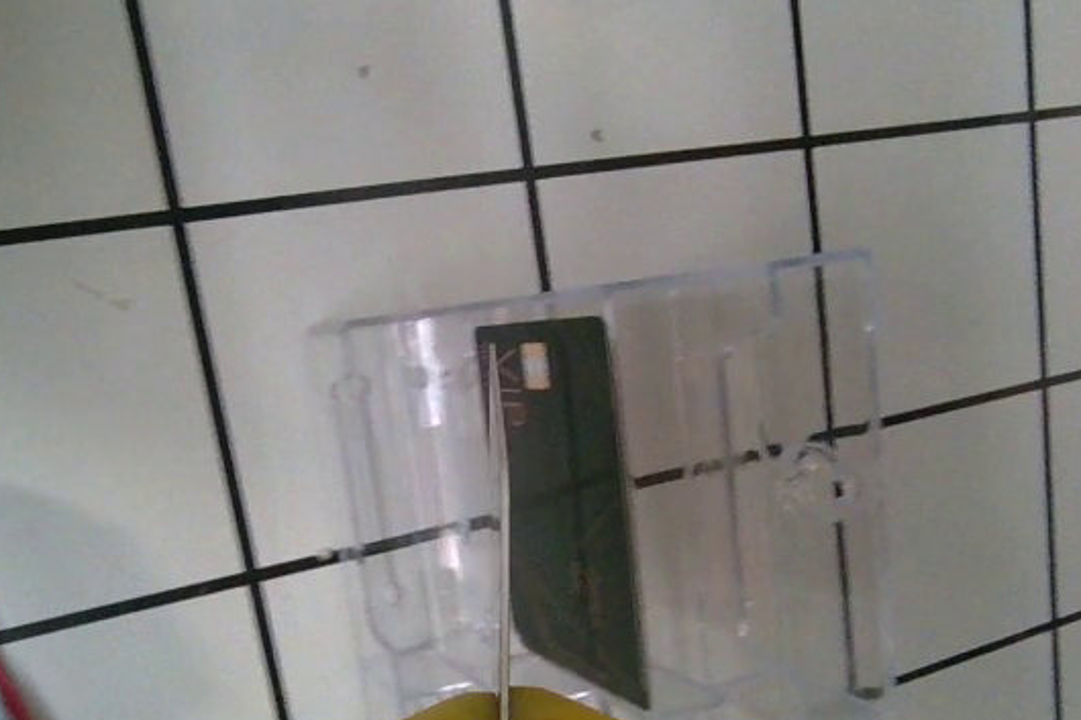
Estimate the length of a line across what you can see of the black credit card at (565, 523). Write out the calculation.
Physical span: about 8.7 cm
Endpoints: (539, 321), (586, 679)
Apparent span = sqrt((586 - 539)^2 + (679 - 321)^2) = 361 px
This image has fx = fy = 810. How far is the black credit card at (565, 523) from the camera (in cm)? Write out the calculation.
Depth = focal length * physical span / apparent span = 810 * 8.7 / 361 = 19.5 cm
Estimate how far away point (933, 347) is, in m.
0.29
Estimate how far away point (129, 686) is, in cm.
21.8
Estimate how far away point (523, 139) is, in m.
0.23
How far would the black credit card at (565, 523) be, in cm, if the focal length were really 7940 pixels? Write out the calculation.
Depth = focal length * physical span / apparent span = 7940 * 8.7 / 361 = 191.4 cm
